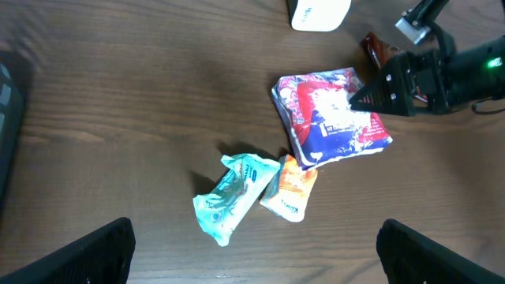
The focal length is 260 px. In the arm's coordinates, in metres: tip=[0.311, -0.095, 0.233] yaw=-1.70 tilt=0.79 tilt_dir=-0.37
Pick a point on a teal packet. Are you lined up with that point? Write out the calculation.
Teal packet: at (222, 206)
Where the gripper would land if lowered straight down: (210, 225)
Error right in the image ≈ 0.012 m
Error up in the image ≈ 0.021 m
Image right, in the arm's axes = (cos(yaw), sin(yaw)) = (cos(-1.70), sin(-1.70)) = (-0.129, -0.992)
Image up, in the arm's axes = (-sin(yaw), cos(yaw)) = (0.992, -0.129)
Move = error right × image right + error up × image up = 0.012 × (-0.129, -0.992) + 0.021 × (0.992, -0.129) = (0.019, -0.015) m
Goal = tip + move = (0.311, -0.095) + (0.019, -0.015) = (0.330, -0.110) m
Distance to move = √(0.019² + (-0.015)²) = 0.024 m
Lined up (within 0.02 m)? 0.024 ≥ 0.02, so no
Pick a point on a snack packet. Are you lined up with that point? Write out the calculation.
Snack packet: at (285, 199)
Where the gripper would land if lowered straight down: (210, 225)
Error right in the image ≈ 0.090 m
Error up in the image ≈ 0.031 m
Image right, in the arm's axes = (cos(yaw), sin(yaw)) = (cos(-1.70), sin(-1.70)) = (-0.129, -0.992)
Image up, in the arm's axes = (-sin(yaw), cos(yaw)) = (0.992, -0.129)
Move = error right × image right + error up × image up = 0.090 × (-0.129, -0.992) + 0.031 × (0.992, -0.129) = (0.019, -0.093) m
Goal = tip + move = (0.311, -0.095) + (0.019, -0.093) = (0.330, -0.188) m
Distance to move = √(0.019² + (-0.093)²) = 0.095 m
Lined up (within 0.02 m)? 0.095 ≥ 0.02, so no
